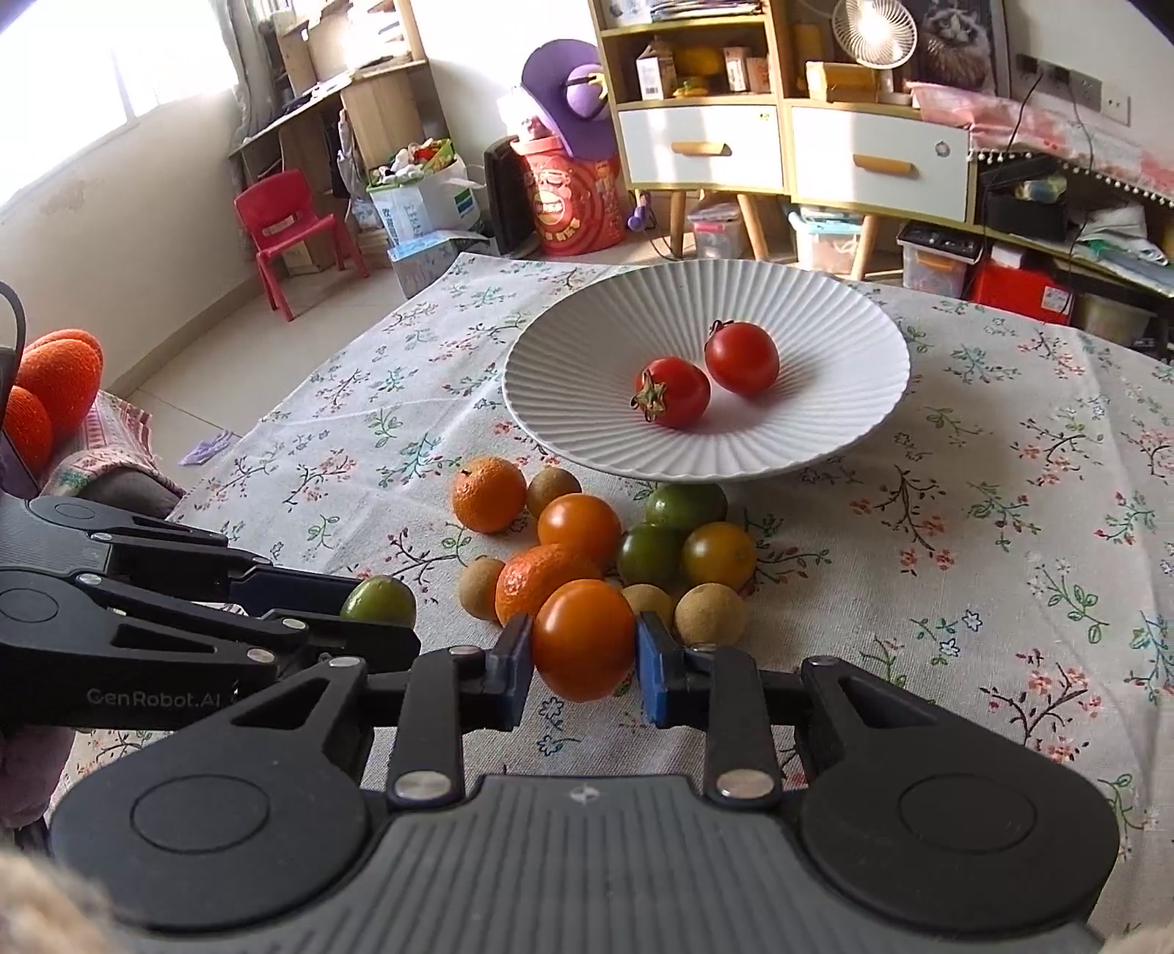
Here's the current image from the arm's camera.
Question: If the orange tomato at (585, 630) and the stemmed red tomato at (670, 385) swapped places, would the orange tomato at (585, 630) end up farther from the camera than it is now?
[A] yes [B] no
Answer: [A]

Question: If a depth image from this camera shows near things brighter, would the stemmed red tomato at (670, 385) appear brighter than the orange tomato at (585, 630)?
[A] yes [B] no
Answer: [B]

